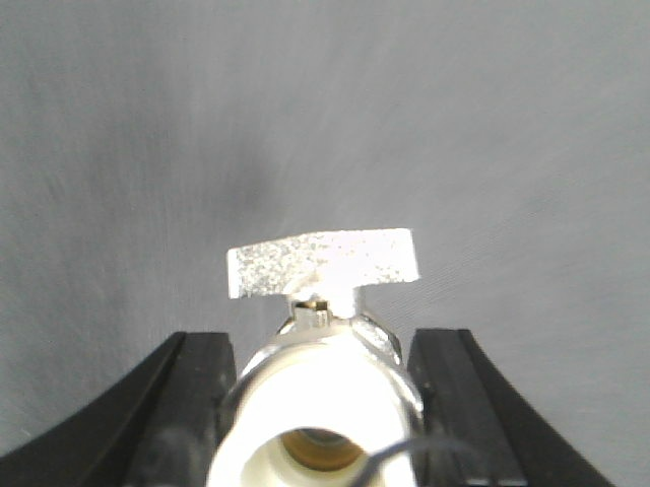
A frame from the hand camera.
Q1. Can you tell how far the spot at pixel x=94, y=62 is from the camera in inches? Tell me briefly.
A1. 11.2 inches or so.

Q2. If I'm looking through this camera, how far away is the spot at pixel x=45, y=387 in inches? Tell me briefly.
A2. 10.7 inches.

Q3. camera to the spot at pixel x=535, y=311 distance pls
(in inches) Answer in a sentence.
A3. The spot at pixel x=535, y=311 sits about 11.1 inches away.

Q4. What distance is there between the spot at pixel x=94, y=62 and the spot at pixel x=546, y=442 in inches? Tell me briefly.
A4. About 11.4 inches.

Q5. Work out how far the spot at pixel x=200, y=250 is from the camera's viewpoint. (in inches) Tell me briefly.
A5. 11.0 inches from the camera.

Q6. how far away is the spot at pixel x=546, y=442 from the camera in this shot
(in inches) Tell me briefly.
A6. Around 3.0 inches.

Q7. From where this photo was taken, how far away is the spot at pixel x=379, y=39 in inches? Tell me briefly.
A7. Depth: 11.5 inches.

